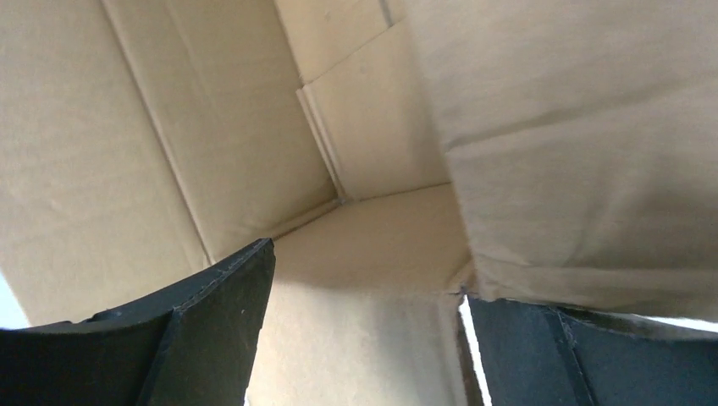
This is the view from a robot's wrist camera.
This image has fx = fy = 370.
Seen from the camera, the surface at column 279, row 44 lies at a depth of 28.6 cm.
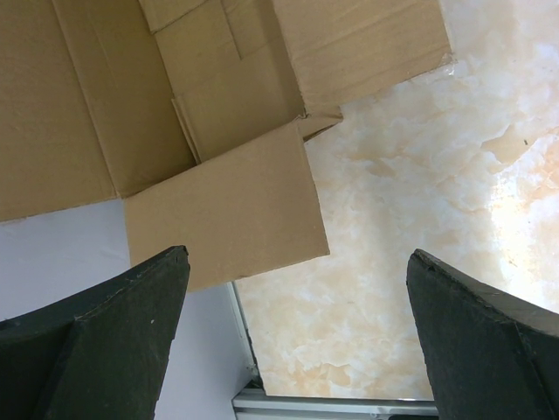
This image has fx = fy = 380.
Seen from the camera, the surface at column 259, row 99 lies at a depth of 41.0 cm.
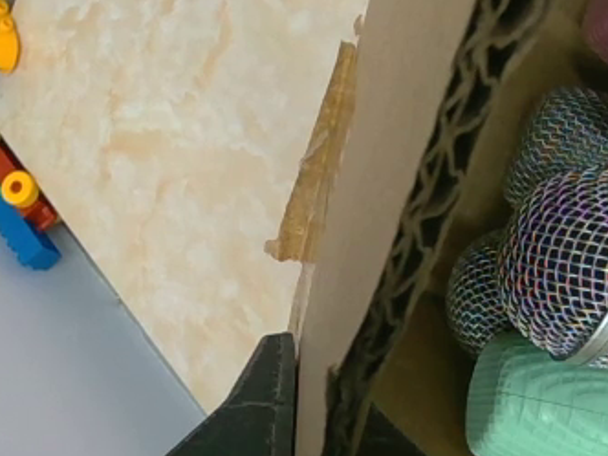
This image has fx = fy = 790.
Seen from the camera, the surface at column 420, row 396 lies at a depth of 21.9 cm.
